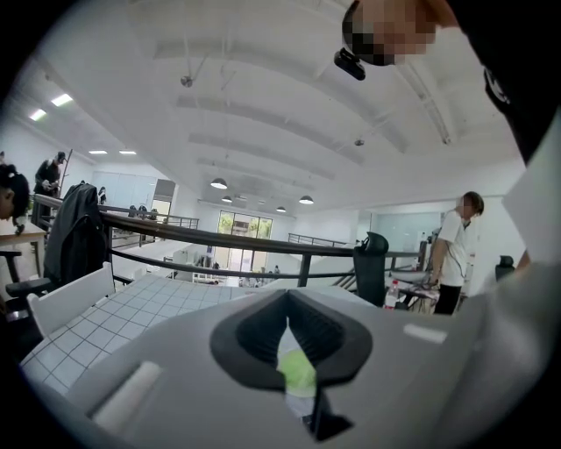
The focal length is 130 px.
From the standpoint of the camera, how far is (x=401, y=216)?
3.79 metres

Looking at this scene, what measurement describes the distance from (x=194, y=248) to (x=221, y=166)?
3940 mm

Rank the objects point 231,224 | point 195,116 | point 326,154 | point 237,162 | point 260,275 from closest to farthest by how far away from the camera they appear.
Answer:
point 260,275 → point 195,116 → point 326,154 → point 237,162 → point 231,224

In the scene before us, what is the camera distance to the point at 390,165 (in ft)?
9.46

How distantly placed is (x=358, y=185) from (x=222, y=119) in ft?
14.01

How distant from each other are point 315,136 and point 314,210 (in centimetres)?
326.2

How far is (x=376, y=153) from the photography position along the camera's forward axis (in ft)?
9.19

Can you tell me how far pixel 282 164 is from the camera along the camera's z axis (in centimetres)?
403.3

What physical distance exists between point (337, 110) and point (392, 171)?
2213 mm

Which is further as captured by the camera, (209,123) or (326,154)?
(326,154)

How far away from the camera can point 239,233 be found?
19.907ft

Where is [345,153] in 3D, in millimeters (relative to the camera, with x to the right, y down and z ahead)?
(1716, -1945, 3167)

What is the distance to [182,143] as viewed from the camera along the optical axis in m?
3.02

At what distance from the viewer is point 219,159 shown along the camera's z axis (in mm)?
3980

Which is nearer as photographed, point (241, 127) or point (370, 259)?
point (370, 259)

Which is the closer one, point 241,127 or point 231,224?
point 241,127

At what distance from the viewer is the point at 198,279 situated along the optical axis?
494.9 centimetres

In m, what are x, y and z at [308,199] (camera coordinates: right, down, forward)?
(0.823, -0.834, 4.228)

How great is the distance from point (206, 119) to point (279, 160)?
2286mm

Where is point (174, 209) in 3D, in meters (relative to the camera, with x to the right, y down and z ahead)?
(-3.683, -0.544, 3.780)

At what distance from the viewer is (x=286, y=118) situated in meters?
2.49

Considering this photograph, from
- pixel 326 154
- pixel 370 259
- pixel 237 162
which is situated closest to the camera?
pixel 370 259

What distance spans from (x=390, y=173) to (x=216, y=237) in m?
4.22
